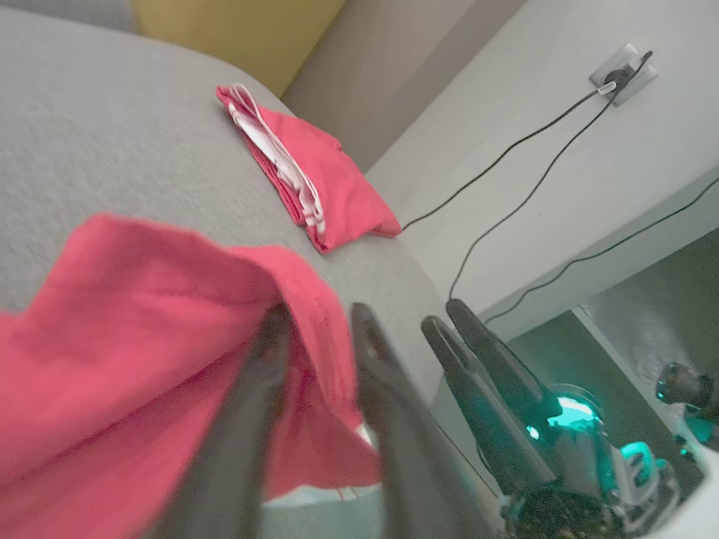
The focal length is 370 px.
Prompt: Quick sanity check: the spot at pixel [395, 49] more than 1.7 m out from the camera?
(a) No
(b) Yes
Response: (a)

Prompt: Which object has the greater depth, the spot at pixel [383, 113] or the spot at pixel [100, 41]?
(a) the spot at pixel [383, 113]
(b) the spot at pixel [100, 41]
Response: (a)

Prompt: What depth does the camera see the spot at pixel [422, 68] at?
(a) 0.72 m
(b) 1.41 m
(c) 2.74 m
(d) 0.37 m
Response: (a)

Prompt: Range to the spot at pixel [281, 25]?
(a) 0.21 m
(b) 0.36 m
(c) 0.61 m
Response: (c)

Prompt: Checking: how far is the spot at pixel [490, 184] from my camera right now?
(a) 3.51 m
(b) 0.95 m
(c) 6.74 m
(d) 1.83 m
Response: (b)

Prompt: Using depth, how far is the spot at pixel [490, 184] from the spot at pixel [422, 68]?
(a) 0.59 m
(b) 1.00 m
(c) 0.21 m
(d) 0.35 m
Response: (d)

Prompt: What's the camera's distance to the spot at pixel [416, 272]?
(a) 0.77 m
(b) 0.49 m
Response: (b)

